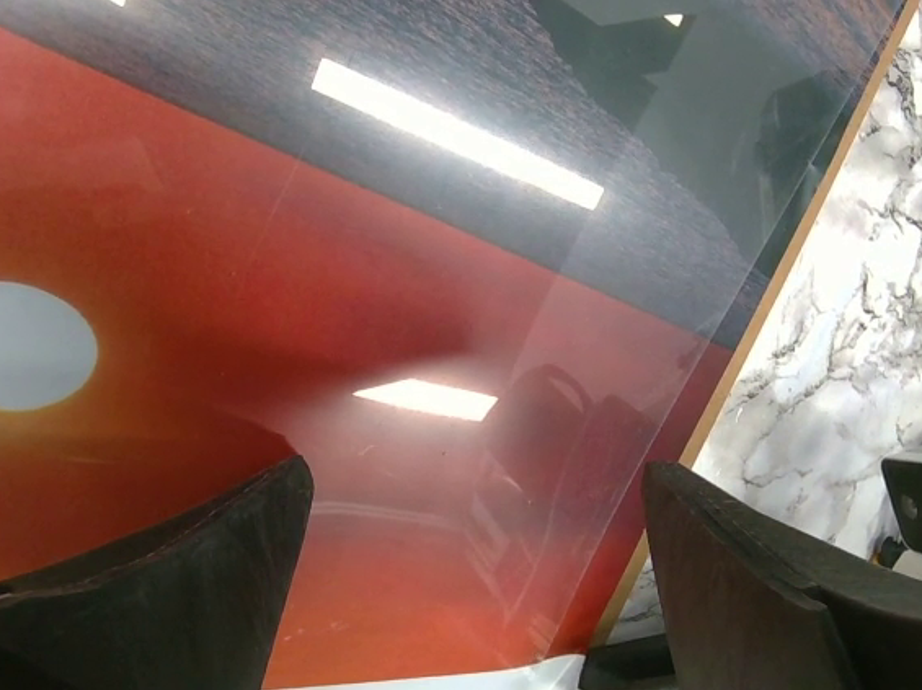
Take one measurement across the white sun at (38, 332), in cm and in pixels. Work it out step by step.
True size ≈ 2.2 cm
Opposite edges: (38, 289), (38, 408)
Apparent size = 408 - 289 = 119 px
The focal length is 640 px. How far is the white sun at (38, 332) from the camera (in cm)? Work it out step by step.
Depth = focal length * true size / apparent size = 640 * 2.2 / 119 = 11.8 cm
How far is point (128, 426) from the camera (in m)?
0.127
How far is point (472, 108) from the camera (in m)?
0.141
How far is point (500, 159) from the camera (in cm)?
15.0
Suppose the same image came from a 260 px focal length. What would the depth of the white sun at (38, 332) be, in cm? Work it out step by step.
Depth = focal length * true size / apparent size = 260 * 2.2 / 119 = 4.8 cm
